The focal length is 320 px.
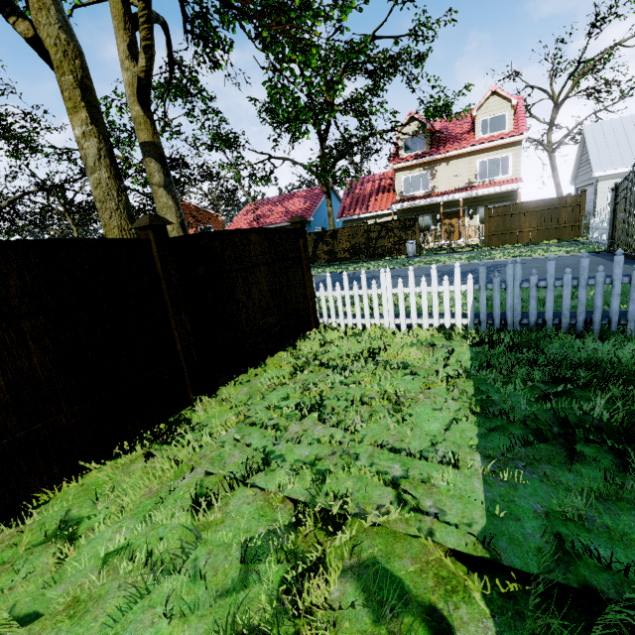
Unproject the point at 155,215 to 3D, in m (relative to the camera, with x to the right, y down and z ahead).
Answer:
(-1.77, -1.11, 3.47)

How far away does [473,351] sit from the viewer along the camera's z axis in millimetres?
4535

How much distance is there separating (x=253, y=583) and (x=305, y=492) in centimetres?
65

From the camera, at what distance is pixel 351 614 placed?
1.53 metres

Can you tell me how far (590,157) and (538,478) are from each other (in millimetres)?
25373

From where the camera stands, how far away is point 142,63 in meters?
10.5

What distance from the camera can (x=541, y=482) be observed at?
2127mm

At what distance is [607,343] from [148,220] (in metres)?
5.83

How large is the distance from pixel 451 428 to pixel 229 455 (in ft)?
6.56

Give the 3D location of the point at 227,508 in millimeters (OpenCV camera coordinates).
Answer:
(-642, 1365, 2270)

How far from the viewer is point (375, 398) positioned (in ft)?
11.6

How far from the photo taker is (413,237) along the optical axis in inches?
813

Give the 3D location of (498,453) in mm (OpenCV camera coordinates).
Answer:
(1385, 1043, 2428)

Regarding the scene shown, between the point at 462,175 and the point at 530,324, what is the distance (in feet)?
67.7

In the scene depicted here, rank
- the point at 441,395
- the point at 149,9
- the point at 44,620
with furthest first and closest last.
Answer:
the point at 149,9 → the point at 441,395 → the point at 44,620

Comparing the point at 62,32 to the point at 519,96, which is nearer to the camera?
the point at 62,32

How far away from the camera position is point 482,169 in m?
21.2

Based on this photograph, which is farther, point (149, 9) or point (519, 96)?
point (519, 96)

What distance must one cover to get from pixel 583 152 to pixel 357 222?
16.1 m

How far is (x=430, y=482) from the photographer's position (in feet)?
7.36

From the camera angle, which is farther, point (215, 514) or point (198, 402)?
point (198, 402)

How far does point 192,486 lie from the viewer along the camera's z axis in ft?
8.30

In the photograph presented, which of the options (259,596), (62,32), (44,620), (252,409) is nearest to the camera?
(259,596)
